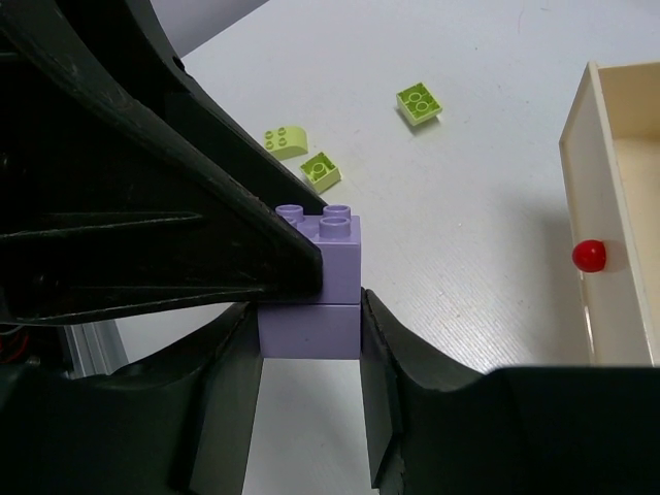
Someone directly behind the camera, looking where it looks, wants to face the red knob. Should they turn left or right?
Right.
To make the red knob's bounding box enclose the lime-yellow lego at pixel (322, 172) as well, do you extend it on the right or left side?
Left.
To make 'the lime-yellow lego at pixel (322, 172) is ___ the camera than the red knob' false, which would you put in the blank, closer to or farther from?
Closer to.
